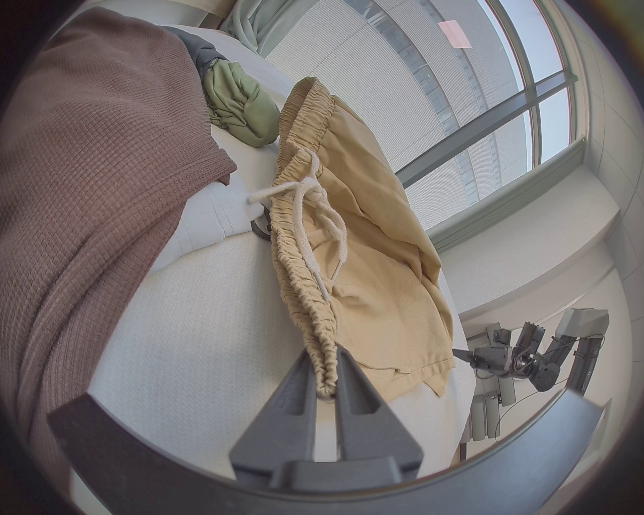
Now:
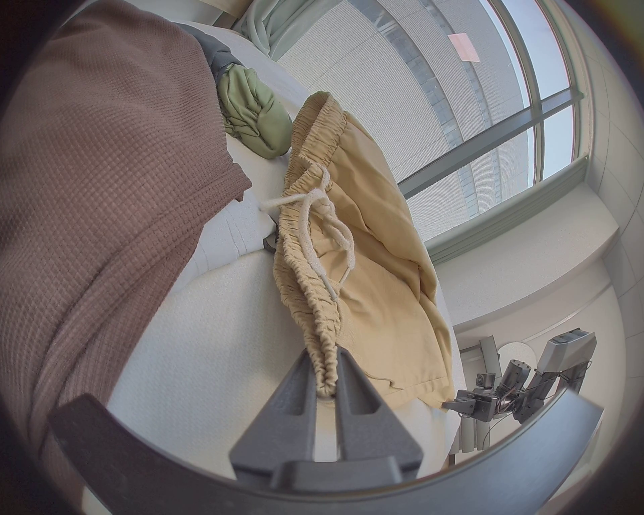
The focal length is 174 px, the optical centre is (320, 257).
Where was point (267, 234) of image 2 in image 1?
[256, 216]
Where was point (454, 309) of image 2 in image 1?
[458, 296]
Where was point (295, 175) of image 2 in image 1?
[285, 163]
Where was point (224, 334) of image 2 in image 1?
[209, 314]
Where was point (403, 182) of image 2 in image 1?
[400, 171]
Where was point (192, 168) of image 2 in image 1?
[175, 149]
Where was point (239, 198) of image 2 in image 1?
[225, 181]
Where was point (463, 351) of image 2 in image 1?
[469, 339]
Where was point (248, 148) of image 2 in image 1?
[235, 138]
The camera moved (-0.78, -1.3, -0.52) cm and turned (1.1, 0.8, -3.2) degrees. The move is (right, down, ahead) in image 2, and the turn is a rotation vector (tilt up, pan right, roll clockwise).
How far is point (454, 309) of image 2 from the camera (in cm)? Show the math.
Match in image 1: (458, 296)
Lens distortion: too large to triangulate
Depth by eye ~ 158.2 cm
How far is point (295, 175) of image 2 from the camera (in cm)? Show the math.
Match in image 1: (285, 163)
Lens distortion: too large to triangulate
Depth by eye ~ 14.4 cm
